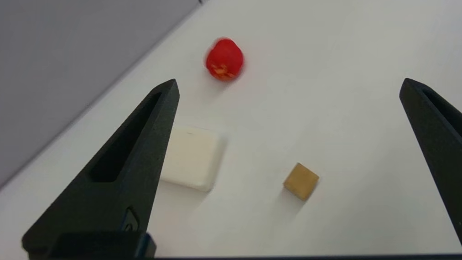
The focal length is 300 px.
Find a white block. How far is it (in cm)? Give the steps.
Pixel: (196, 146)
Edge pixels: (185, 186), (201, 128)
Size in pixels = sqrt((201 - 185)^2 + (186 - 128)^2) = 60 px
True size: about 6.2 cm
Distance from the camera = focal length * true size / size in pixels = 300 * 6.2 / 60 = 31.0 cm
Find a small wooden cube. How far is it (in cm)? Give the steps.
Pixel: (300, 183)
Edge pixels: (289, 173), (313, 190)
Size in pixels = sqrt((313 - 289)^2 + (190 - 173)^2) = 29 px
True size: about 2.9 cm
Distance from the camera = focal length * true size / size in pixels = 300 * 2.9 / 29 = 30.0 cm
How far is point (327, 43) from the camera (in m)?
0.383
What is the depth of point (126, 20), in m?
0.334
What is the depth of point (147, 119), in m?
0.098
